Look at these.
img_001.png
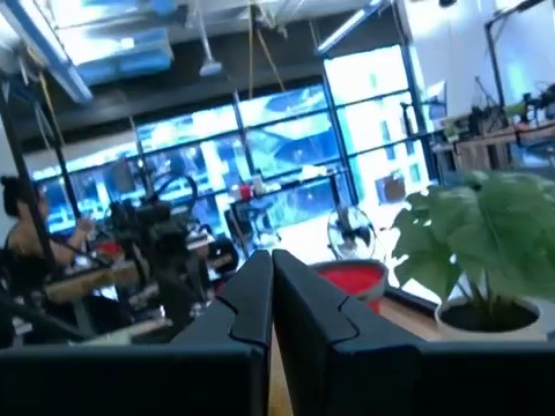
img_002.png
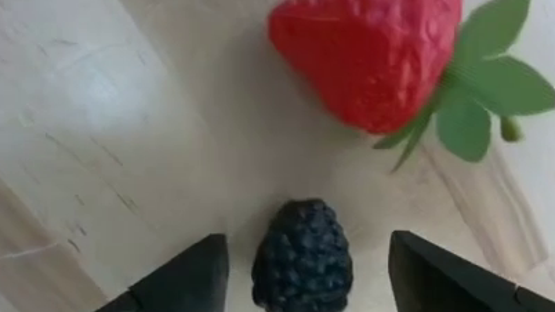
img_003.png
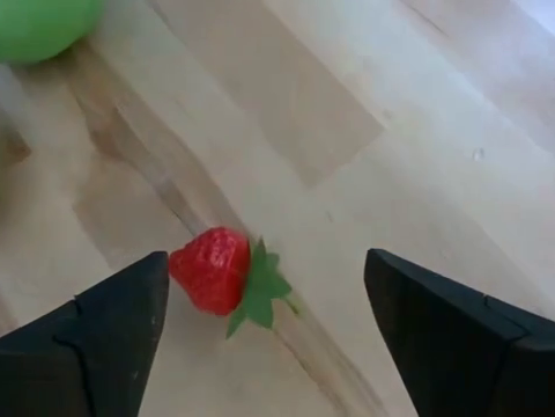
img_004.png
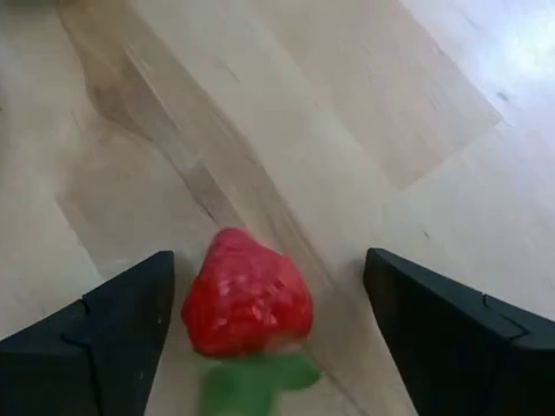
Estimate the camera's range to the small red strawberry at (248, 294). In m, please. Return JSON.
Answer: {"result_m": 0.08}
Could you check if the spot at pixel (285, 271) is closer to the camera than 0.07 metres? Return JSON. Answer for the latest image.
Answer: {"result": false}
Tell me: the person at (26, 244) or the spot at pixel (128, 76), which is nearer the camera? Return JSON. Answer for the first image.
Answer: {"result": "person at (26, 244)"}
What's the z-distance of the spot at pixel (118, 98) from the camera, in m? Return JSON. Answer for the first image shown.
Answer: {"result_m": 4.35}
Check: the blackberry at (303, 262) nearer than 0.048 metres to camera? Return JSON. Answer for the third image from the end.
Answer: {"result": false}
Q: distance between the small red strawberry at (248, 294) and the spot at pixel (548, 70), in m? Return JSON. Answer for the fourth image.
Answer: {"result_m": 0.12}
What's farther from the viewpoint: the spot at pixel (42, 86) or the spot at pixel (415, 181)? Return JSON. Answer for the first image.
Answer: {"result": "spot at pixel (415, 181)"}
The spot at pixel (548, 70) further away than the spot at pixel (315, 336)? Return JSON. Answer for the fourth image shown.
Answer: {"result": true}
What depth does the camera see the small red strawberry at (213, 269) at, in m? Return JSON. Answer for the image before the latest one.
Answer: {"result_m": 0.13}
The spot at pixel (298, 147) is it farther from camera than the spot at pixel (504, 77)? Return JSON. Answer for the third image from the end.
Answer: {"result": true}
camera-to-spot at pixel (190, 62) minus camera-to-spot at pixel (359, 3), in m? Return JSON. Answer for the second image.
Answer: {"result_m": 0.02}
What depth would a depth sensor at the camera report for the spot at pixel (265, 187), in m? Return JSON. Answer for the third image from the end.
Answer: {"result_m": 0.11}
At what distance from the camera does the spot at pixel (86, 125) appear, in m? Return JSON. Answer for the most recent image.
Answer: {"result_m": 0.11}
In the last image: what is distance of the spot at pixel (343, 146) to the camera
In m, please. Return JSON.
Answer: {"result_m": 0.12}
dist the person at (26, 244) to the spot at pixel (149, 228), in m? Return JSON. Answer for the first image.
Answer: {"result_m": 1.56}
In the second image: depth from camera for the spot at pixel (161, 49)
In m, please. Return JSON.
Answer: {"result_m": 0.10}
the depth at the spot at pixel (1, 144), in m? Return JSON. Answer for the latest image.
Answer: {"result_m": 0.11}
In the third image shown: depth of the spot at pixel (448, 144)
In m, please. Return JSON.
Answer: {"result_m": 0.17}
